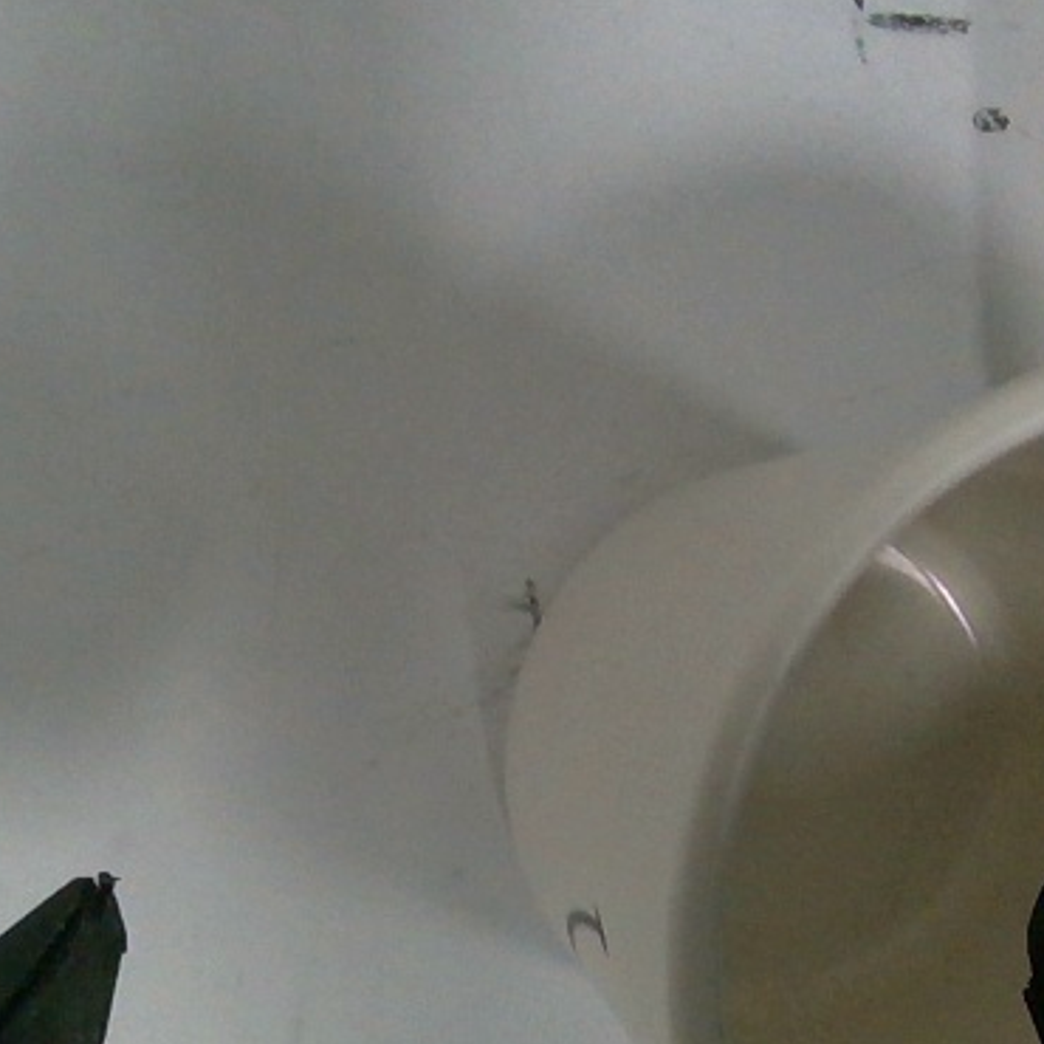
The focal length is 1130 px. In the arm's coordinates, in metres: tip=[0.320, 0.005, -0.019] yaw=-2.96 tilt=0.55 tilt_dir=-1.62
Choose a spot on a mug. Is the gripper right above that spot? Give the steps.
Mug: at (904, 842)
Spot straight below the gripper: (439, 775)
Gap right in the picture ≈ 0.073 m
Gap up in the picture ≈ -0.010 m
Picture right, in the arm's axes = (cos(yaw), sin(yaw)) = (cos(-2.96), sin(-2.96)) = (-0.984, -0.181)
Picture up, in the arm's axes = (-sin(yaw), cos(yaw)) = (0.181, -0.984)
Move = gap right × picture right + gap up × picture up = 0.073 × (-0.984, -0.181) + (-0.010) × (0.181, -0.984) = (-0.074, -0.003) m
Goal = tip + move = (0.320, 0.005) + (-0.074, -0.003) = (0.246, 0.002) m
Length of the move = √((-0.074)² + (-0.003)²) = 0.074 m
Lined up (within 0.02 m)? 0.074 ≥ 0.02, so no
